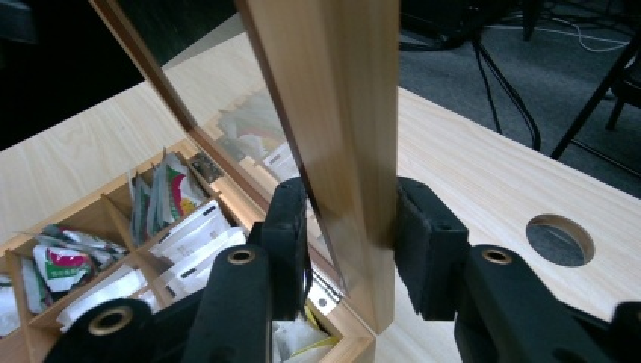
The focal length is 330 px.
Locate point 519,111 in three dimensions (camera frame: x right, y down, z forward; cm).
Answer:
(77.7, -27.3, 127.2)

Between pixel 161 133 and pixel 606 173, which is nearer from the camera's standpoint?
pixel 161 133

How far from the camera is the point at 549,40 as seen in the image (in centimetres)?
154.6

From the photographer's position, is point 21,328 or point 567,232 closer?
point 21,328

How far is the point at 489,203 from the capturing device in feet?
0.999

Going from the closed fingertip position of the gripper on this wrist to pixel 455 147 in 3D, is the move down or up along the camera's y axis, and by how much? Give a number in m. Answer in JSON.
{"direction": "up", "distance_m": 0.043}

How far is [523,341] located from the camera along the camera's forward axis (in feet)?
0.156

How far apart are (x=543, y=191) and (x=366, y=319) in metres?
0.239

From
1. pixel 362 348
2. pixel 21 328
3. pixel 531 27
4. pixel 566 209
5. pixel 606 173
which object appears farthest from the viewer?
pixel 531 27

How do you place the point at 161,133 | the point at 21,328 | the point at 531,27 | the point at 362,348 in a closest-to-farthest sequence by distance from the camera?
the point at 362,348 < the point at 21,328 < the point at 161,133 < the point at 531,27

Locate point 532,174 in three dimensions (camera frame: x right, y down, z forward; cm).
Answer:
(20.9, -0.6, 32.0)

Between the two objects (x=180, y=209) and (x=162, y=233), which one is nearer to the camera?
(x=162, y=233)

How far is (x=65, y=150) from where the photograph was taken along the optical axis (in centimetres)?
42.0

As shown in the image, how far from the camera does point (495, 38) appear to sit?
1.605 m

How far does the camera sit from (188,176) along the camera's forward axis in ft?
0.941

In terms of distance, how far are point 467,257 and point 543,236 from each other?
0.267 meters

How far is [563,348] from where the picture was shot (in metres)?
0.045

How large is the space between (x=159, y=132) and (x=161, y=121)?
22 millimetres

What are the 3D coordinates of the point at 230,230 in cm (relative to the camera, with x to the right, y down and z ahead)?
(-6.7, 3.7, 24.6)

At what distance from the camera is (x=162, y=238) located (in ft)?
0.753

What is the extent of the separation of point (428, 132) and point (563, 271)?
0.184 meters

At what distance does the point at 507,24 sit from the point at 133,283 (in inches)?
78.90

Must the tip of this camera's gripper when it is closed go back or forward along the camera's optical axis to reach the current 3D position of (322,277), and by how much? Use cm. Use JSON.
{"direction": "forward", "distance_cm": 8.4}

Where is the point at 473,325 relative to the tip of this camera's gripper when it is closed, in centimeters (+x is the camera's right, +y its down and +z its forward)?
(2.4, 2.4, -4.4)

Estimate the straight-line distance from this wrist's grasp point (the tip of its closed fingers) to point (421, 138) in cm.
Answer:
28.1

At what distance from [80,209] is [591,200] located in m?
0.435

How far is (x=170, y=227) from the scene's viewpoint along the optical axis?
0.763ft
